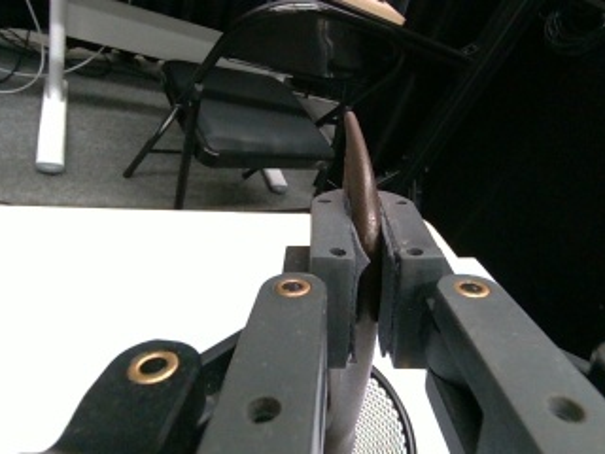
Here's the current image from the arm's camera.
In this image, point (602, 112) is behind point (150, 309) by roughly 26.1 inches.
In this image, point (460, 243) is behind point (517, 152) by roughly 7.1 inches.
The camera is separated from point (526, 91) by 44.5 inches.
The camera is separated from point (503, 110) by 46.9 inches.
Point (551, 139) has a depth from the camera of 42.5 inches.
